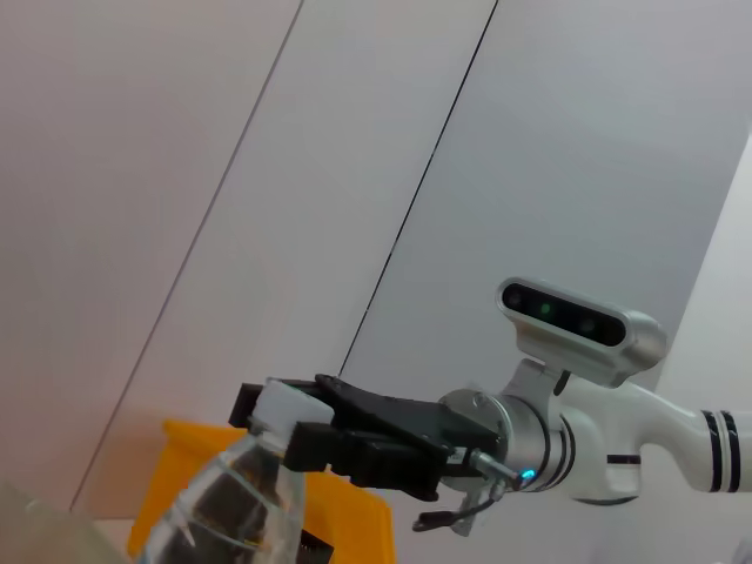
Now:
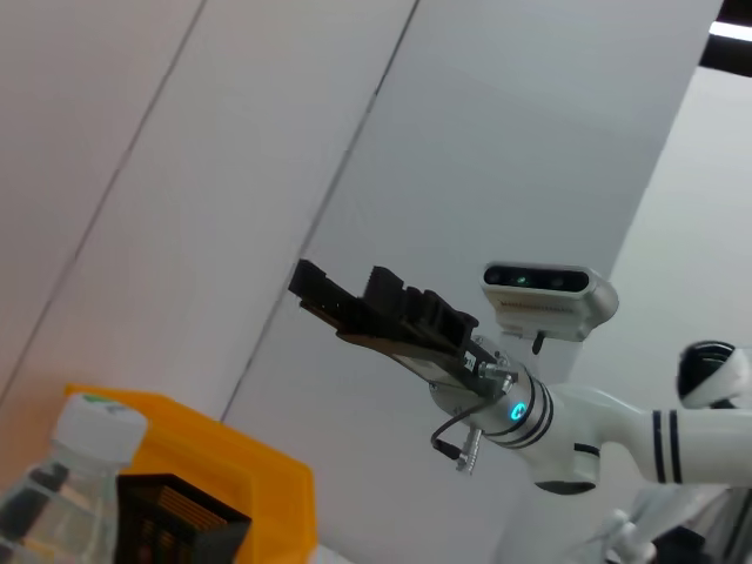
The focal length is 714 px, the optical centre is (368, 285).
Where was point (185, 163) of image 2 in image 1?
[266, 215]
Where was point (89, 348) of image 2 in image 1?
[182, 387]
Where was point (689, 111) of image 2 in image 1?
out of view
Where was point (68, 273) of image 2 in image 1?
[164, 318]
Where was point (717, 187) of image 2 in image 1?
out of view
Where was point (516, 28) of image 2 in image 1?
[579, 71]
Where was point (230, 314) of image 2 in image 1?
[310, 354]
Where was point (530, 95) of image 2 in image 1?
[596, 134]
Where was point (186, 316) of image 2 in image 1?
[268, 357]
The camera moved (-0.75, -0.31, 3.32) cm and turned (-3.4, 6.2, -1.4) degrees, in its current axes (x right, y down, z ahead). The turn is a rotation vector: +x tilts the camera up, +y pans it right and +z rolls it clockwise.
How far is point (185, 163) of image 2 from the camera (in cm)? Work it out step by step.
Same point in image 1: (266, 215)
Lens distortion: small
With the camera's turn undone = (266, 215) rotated by (3.4, -6.2, 1.4) degrees = (187, 166)
Shift in y = 166 - 163 = 3 px, too small to triangulate
Depth ≈ 69.6 cm
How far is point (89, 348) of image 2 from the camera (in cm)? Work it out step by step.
Same point in image 1: (182, 387)
Lens distortion: small
With the camera's turn undone = (182, 387) rotated by (3.4, -6.2, 1.4) degrees = (96, 341)
Shift in x = 96 - 89 = 7 px, too small to triangulate
Depth ≈ 67.7 cm
